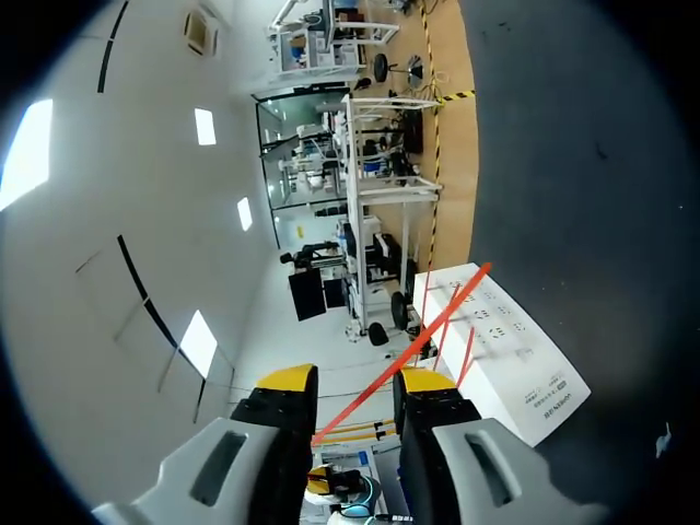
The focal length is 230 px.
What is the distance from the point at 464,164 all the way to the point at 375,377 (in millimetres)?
2483

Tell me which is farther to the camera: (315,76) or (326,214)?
(326,214)

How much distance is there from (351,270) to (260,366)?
6.708 feet

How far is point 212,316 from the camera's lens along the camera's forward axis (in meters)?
2.60

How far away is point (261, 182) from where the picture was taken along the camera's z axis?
17.144 ft

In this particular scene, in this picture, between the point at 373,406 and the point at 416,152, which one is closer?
the point at 416,152

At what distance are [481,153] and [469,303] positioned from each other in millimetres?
212

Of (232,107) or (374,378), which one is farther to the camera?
(232,107)

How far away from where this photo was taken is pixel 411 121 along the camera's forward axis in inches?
71.26

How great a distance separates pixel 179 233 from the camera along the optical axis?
6.697 feet

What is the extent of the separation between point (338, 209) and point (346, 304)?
3014mm

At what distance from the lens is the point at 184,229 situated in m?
2.13

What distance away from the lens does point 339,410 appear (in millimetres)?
2251

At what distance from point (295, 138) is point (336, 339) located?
2.68 meters

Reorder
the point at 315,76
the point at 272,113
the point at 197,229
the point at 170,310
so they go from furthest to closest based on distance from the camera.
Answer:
the point at 272,113 → the point at 315,76 → the point at 197,229 → the point at 170,310

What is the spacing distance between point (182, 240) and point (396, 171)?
2637mm

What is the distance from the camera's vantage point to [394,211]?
3.22m

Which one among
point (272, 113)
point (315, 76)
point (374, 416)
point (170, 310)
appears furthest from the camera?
point (272, 113)

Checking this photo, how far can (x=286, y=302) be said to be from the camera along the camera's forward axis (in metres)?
4.14

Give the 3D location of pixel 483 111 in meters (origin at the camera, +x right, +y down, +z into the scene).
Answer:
(0.178, -0.217, 0.228)

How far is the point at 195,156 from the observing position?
7.462ft

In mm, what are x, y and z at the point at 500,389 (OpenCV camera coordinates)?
(132, 111, 158)

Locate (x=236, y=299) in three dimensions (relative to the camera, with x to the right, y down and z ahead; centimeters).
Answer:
(-200.2, 52.9, 349.3)
